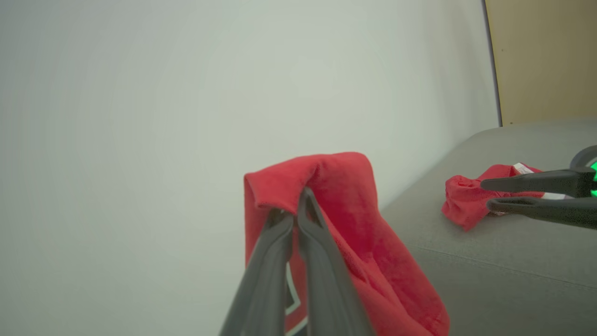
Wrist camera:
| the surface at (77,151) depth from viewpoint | 32cm |
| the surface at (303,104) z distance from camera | 56cm |
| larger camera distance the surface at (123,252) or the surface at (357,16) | the surface at (357,16) |
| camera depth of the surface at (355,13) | 67cm |
